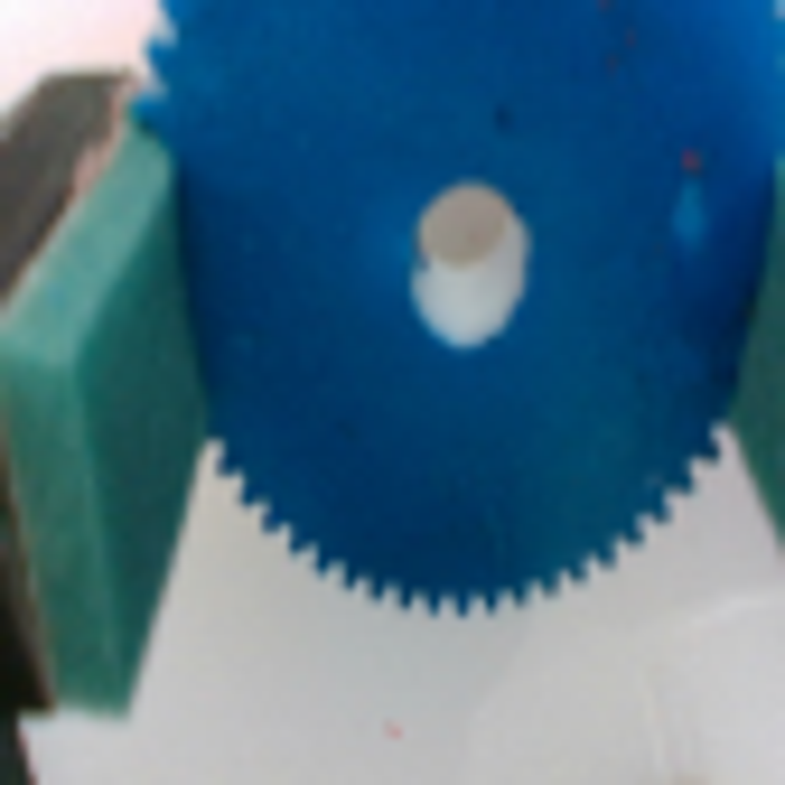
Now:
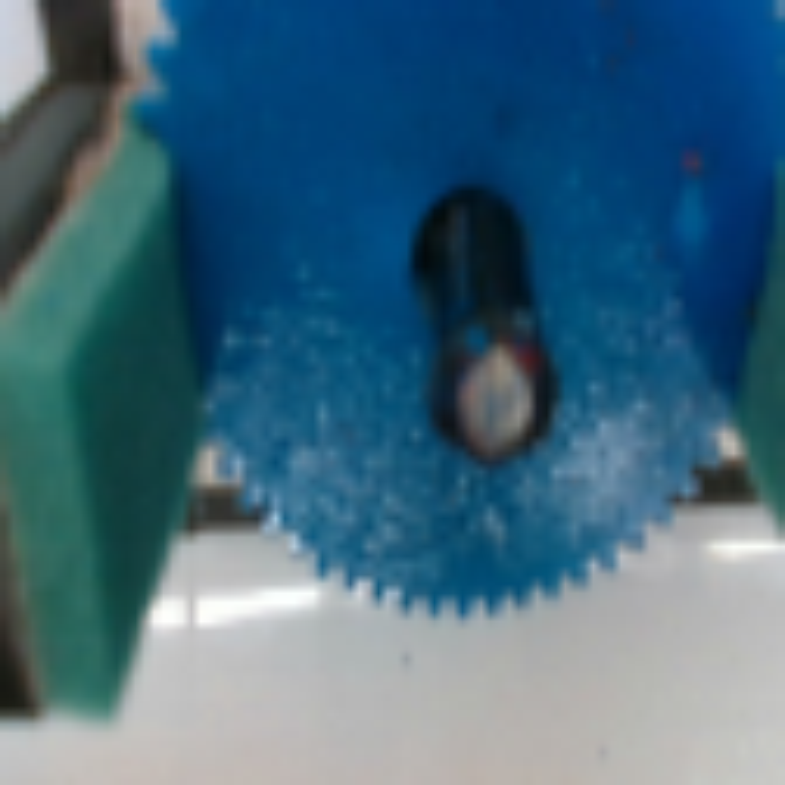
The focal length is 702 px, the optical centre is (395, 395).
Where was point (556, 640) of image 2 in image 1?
out of view
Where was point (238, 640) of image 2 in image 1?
out of view
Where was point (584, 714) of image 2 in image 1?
out of view
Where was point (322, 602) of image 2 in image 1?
out of view
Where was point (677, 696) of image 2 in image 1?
out of view
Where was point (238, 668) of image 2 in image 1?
out of view
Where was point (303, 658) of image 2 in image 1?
out of view
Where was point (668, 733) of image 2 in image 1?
out of view
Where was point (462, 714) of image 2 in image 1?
out of view
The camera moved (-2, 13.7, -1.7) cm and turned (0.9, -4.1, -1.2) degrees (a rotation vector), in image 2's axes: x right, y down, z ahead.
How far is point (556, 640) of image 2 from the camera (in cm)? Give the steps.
Same point in image 1: out of view, so can't triangulate
Depth: about 40.9 cm
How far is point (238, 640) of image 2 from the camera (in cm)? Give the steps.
Same point in image 1: out of view, so can't triangulate
Depth: about 42.3 cm
